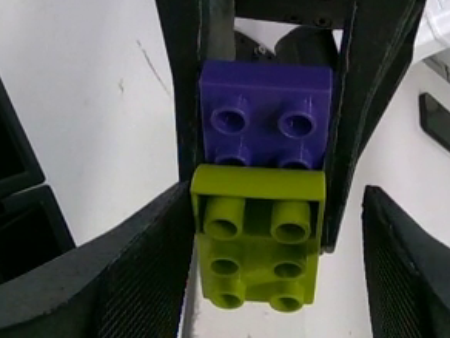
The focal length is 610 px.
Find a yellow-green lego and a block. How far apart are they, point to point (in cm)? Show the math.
Yellow-green lego: pixel (259, 215), depth: about 14.3 cm
Block: pixel (265, 110), depth: about 14.2 cm
Offset in the image plane: about 2.5 cm
Depth offset = 14.3 - 14.2 = 0.1 cm
Straight-line distance = sqrt(offset in the image plane^2 + depth offset^2) = sqrt(2.5^2 + 0.1^2) = 2.5 cm
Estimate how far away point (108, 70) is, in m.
0.520
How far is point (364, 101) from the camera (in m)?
0.151
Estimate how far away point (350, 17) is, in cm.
15.0
